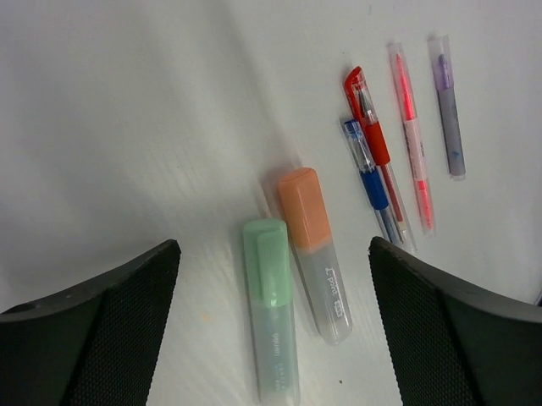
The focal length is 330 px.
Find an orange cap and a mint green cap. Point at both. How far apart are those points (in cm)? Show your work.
Orange cap: pixel (300, 192), depth ≈ 17.7 cm
Mint green cap: pixel (266, 234), depth ≈ 17.8 cm
Gap in the image plane ≈ 2.9 cm
Depth gap = 17.8 - 17.7 = 0.1 cm
Straight-line distance = √(gap in the image plane² + depth gap²) = √(2.9² + 0.1²) = 2.9 cm
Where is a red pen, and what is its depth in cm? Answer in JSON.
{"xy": [356, 89], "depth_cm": 20.5}
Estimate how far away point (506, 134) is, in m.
0.34
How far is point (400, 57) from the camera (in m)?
0.23
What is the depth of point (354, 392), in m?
0.25
